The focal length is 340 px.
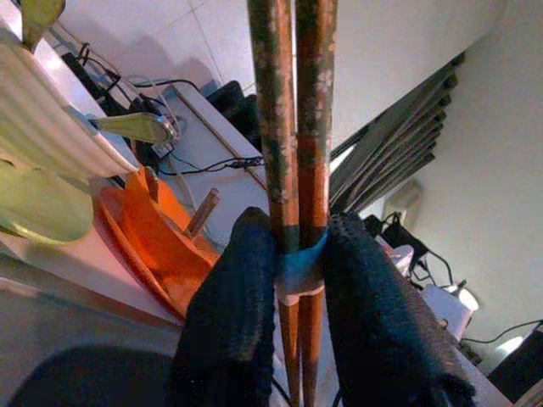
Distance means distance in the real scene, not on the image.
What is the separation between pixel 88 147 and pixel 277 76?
0.19 metres

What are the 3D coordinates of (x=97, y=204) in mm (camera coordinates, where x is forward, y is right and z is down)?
(353, -181, 4)

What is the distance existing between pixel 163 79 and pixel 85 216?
0.65 m

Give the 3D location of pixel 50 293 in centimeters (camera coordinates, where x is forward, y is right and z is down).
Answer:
(18.4, -12.0, 5.0)

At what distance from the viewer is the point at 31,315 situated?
0.16 m

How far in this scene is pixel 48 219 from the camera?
216 millimetres

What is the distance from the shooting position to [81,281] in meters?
0.23

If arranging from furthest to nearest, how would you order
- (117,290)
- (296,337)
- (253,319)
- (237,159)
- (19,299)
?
1. (237,159)
2. (117,290)
3. (19,299)
4. (296,337)
5. (253,319)

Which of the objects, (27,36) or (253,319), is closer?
(253,319)

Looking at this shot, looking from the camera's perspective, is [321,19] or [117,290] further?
[117,290]

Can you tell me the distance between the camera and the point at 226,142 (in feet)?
2.35

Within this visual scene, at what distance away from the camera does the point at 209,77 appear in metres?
0.92

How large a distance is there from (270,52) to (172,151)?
731mm

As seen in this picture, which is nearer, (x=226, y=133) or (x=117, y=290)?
(x=117, y=290)

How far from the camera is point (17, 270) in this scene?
6.73 inches

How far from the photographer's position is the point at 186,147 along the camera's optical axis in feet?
2.47

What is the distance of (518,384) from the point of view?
0.48m

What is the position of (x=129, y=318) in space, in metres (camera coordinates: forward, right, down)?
(0.257, -0.108, 0.089)

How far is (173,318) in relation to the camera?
0.34 m

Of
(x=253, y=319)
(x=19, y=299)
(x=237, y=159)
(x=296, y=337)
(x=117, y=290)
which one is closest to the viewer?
(x=253, y=319)

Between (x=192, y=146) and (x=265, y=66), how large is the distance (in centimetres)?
71.4

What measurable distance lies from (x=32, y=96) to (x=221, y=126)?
56.5 cm

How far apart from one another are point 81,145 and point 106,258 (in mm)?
122
